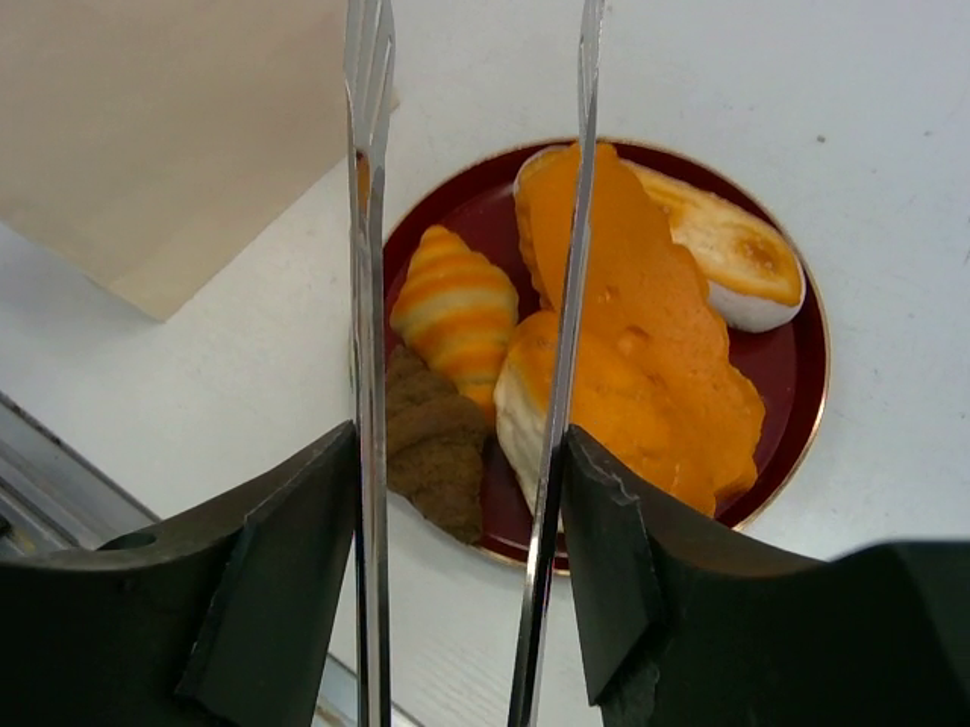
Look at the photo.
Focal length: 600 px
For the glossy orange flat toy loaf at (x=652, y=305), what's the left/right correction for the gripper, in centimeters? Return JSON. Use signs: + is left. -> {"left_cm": -9.9}
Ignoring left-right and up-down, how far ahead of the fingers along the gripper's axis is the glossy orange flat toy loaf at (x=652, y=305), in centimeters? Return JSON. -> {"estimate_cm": 15.8}
